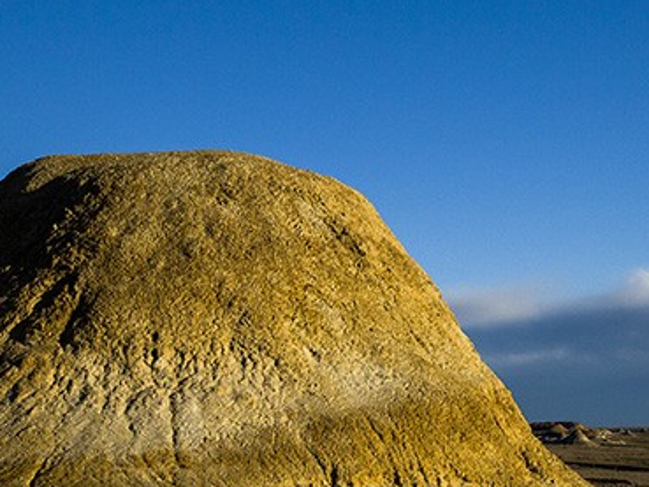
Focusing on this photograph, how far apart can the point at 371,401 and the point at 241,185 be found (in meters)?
8.55

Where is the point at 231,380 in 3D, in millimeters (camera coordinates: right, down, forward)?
(-2392, 3557, 26521)

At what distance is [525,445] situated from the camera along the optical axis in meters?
29.9

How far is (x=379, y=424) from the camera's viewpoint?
26766 millimetres

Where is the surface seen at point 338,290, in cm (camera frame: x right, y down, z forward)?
(41, 141, 2997)

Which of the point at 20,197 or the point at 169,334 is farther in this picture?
the point at 20,197

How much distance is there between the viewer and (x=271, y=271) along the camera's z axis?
29.4m

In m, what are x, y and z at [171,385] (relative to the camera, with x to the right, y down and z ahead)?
(-3.89, 3.66, 26.26)

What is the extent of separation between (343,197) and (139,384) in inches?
419

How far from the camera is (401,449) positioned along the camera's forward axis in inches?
1042

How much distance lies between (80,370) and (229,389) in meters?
3.86

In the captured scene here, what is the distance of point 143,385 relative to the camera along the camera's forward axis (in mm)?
26198

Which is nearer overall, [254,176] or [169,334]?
[169,334]

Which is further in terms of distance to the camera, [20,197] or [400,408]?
[20,197]

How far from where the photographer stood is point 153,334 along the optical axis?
27391 millimetres

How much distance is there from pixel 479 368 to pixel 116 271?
36.2 ft

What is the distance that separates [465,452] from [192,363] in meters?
7.65

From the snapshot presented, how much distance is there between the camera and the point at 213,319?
27.9m

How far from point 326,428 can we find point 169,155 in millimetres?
11578

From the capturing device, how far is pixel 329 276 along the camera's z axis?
30281mm

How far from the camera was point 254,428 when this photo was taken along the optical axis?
2564 centimetres
